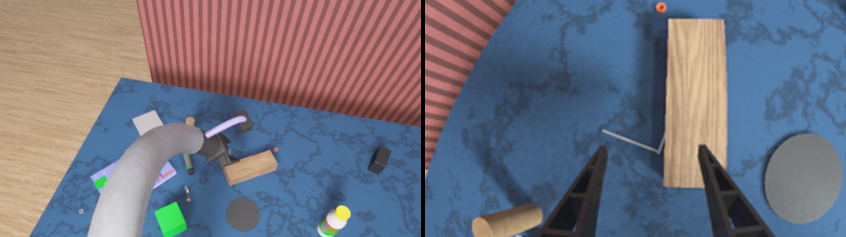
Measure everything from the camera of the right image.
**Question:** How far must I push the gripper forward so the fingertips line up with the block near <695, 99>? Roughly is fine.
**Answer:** about 6cm

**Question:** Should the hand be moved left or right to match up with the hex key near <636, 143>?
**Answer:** left

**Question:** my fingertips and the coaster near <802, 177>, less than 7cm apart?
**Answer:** no

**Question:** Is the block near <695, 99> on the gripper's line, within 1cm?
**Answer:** no

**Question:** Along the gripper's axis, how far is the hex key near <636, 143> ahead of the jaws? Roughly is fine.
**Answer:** about 7cm

